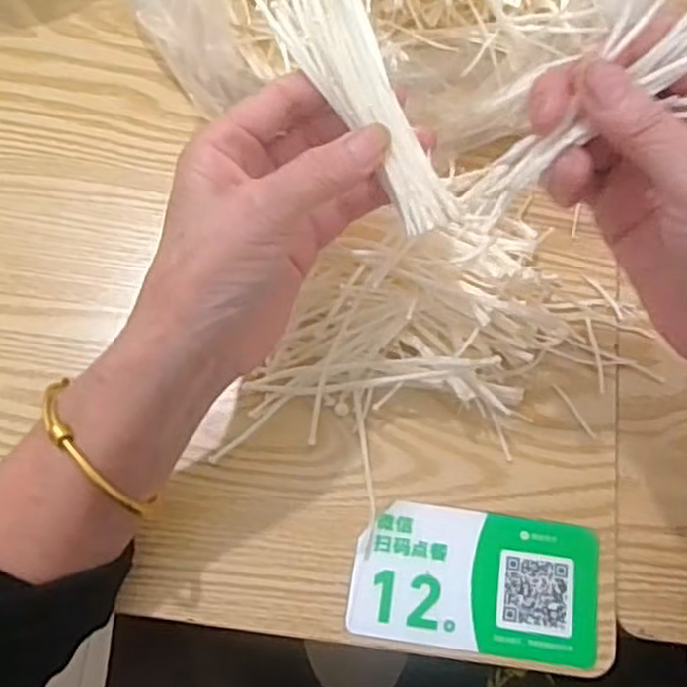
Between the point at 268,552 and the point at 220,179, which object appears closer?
the point at 220,179

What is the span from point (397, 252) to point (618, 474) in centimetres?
15.1

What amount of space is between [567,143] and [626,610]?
21.0 cm

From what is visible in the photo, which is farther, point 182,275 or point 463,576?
point 463,576

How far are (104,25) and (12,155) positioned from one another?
4.00 inches

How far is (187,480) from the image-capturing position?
35.4 centimetres

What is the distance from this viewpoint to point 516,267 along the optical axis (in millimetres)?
339

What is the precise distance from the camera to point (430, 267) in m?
0.34

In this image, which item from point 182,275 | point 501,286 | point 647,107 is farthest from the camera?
point 501,286

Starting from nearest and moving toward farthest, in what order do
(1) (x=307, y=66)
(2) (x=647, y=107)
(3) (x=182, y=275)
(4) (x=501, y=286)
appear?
(2) (x=647, y=107), (3) (x=182, y=275), (1) (x=307, y=66), (4) (x=501, y=286)

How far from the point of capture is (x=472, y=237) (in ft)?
1.13

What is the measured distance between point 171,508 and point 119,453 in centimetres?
7.5

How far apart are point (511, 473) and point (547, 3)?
243mm

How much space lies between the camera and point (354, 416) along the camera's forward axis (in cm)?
36.2

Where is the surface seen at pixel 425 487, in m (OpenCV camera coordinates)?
(0.039, 0.067, 0.354)

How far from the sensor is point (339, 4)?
0.29 metres

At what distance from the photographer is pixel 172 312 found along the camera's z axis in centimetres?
26.8

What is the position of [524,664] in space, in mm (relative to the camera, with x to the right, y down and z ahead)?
(78, 138, 324)

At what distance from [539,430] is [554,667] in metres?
0.11

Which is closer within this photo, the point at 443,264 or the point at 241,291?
the point at 241,291

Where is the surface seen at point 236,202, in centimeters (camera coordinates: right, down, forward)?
(-3.8, -5.0, 26.9)

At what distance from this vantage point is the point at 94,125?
17.01 inches

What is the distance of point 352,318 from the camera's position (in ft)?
1.15
